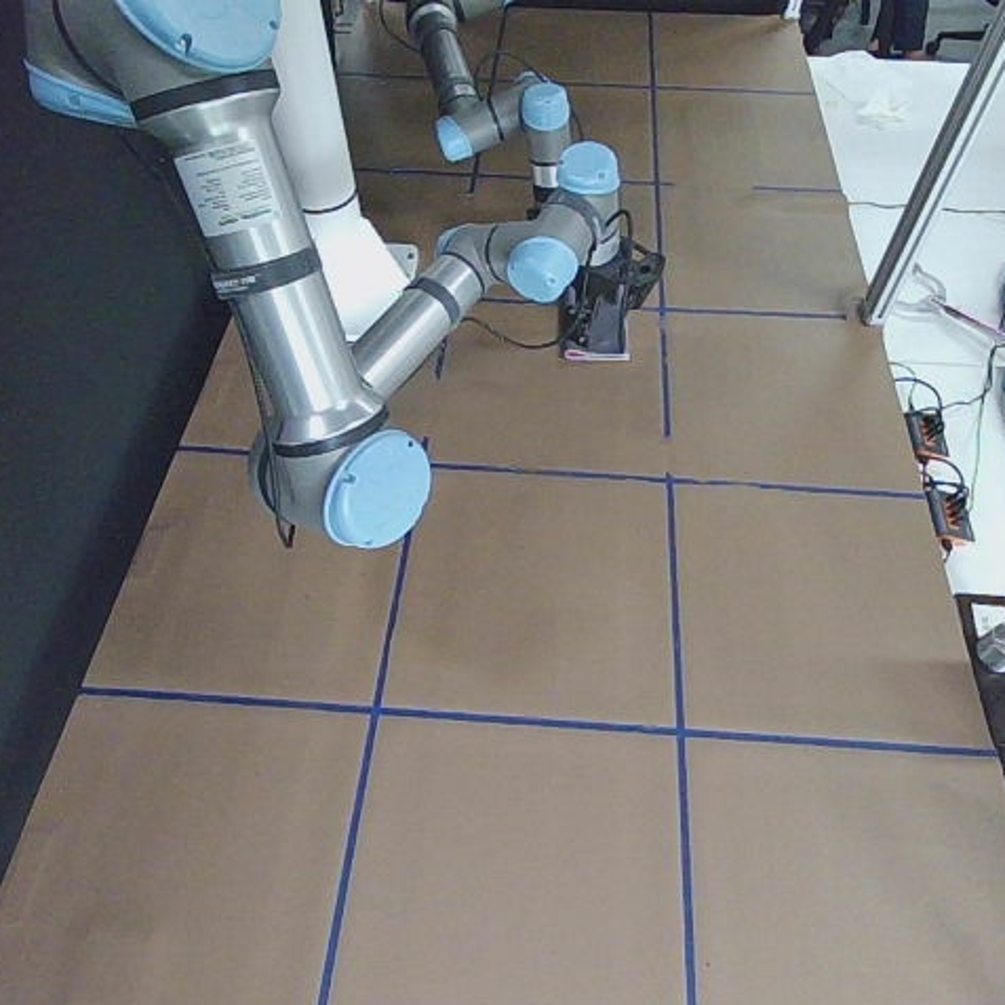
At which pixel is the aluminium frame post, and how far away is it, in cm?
(942, 178), 118.5 cm
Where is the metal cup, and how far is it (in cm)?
(1001, 647), 107.8 cm
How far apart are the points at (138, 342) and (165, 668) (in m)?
0.567
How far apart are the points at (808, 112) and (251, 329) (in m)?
1.685
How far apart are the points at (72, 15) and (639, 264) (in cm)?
68.5
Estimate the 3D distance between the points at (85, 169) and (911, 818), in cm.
138.4
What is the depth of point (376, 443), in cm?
71.2
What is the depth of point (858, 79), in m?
2.149
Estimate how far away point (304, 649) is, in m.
1.068
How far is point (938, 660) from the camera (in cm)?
106.0
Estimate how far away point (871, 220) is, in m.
1.783
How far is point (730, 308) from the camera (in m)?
1.464
